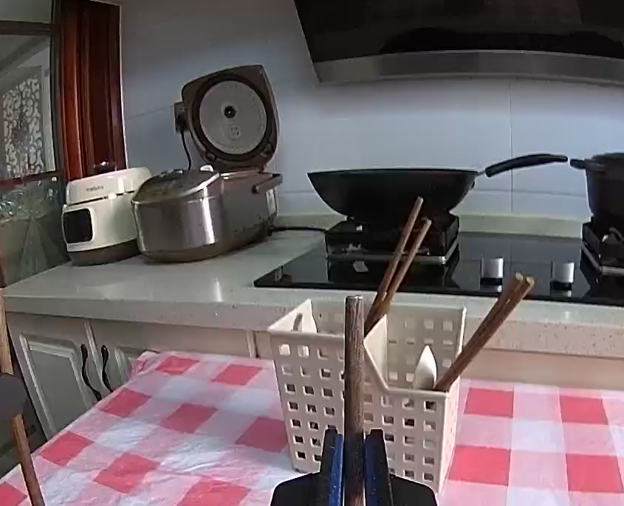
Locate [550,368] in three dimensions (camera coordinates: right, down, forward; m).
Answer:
(0.285, 0.130, 0.479)

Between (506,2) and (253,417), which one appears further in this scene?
(506,2)

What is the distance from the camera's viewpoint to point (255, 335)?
652 mm

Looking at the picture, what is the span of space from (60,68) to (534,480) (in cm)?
161.5

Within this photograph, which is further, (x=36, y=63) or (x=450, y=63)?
(x=36, y=63)

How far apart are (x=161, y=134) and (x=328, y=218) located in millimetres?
623

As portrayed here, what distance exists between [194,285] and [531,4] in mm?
836

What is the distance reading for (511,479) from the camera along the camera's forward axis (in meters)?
0.341

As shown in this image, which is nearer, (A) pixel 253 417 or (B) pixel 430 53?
(A) pixel 253 417

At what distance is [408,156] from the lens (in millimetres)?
1076

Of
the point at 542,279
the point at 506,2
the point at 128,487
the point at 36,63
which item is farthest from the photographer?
the point at 36,63

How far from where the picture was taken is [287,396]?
37.3 centimetres

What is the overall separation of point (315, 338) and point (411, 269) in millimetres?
389

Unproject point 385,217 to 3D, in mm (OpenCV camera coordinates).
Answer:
(123, -62, 768)

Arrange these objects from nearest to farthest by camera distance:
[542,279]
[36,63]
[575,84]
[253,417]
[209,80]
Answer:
[253,417], [542,279], [575,84], [209,80], [36,63]

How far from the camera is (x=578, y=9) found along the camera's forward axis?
703 millimetres

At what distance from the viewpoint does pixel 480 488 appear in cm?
33.7

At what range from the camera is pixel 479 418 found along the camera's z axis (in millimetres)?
444

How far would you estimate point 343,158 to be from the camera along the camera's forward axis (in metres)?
1.144

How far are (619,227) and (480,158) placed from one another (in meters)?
0.439

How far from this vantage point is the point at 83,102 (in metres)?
1.338

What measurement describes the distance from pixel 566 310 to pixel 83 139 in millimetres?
1451

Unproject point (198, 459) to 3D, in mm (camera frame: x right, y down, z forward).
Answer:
(-121, 207, 422)
